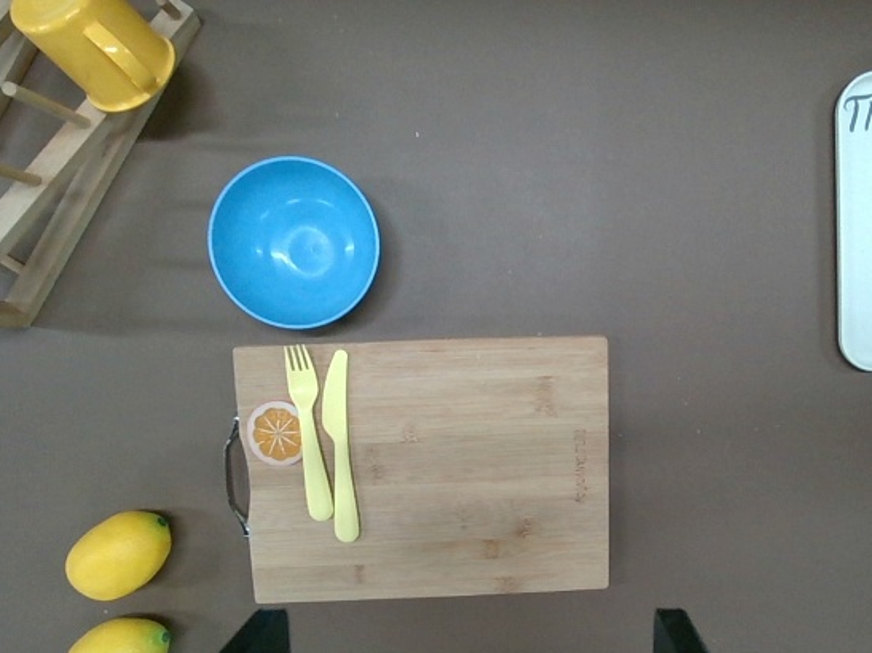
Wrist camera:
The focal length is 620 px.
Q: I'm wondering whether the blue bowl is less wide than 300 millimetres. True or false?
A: true
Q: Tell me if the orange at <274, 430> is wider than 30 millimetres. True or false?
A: true
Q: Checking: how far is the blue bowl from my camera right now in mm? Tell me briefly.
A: That's 522 millimetres.
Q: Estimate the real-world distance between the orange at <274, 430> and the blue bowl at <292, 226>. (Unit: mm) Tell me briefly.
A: Best guess: 177 millimetres.
